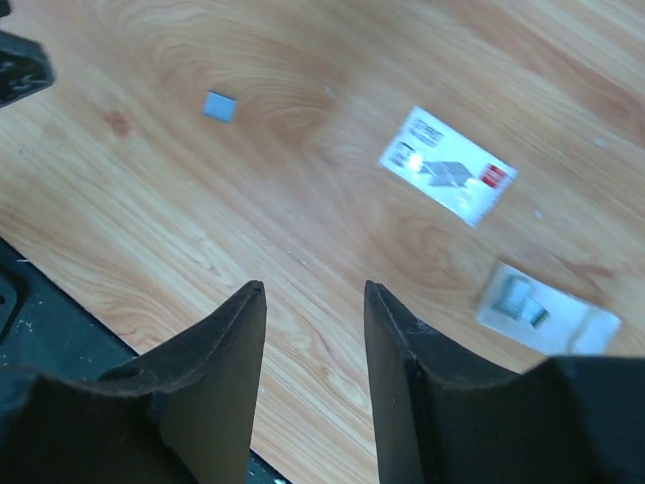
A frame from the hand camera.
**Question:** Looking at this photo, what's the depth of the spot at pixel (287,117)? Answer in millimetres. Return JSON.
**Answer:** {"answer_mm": 224}

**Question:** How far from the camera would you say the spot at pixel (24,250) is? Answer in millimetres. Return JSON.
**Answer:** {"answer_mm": 280}

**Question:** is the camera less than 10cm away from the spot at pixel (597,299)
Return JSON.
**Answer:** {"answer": false}

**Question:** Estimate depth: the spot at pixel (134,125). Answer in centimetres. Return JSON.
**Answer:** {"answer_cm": 24.5}

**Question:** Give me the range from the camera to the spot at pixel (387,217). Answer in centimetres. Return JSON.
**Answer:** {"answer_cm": 22.2}

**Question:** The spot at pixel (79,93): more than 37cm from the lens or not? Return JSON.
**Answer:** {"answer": false}

